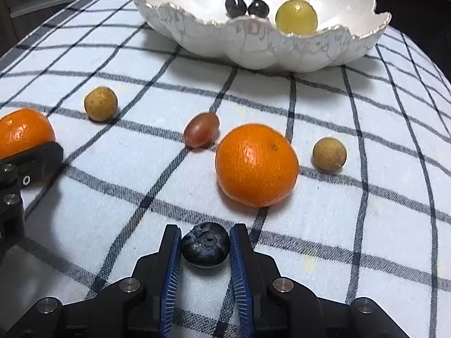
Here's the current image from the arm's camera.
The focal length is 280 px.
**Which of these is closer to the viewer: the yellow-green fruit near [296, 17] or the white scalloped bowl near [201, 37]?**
white scalloped bowl

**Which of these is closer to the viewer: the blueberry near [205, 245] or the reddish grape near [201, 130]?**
blueberry

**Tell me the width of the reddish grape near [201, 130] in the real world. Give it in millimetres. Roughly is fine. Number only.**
19

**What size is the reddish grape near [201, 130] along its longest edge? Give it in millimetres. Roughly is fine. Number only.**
27

